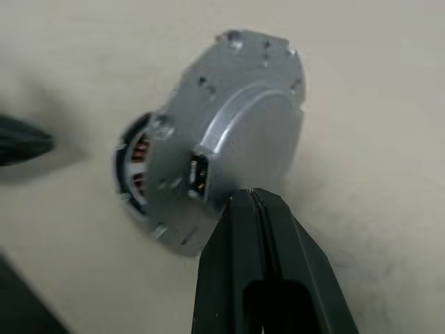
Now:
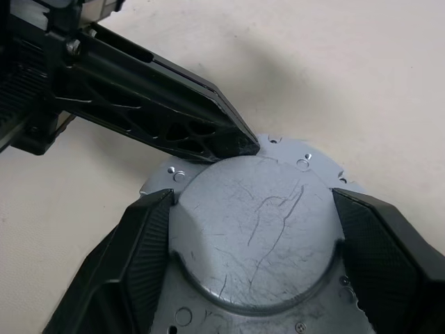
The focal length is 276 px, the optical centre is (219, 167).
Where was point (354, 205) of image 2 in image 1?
on the gripper
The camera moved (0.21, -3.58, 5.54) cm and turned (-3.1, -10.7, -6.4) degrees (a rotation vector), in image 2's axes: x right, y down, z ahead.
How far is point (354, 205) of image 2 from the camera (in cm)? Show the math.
Same point in image 1: it moves with the camera, so can't triangulate
Depth ≈ 8.2 cm
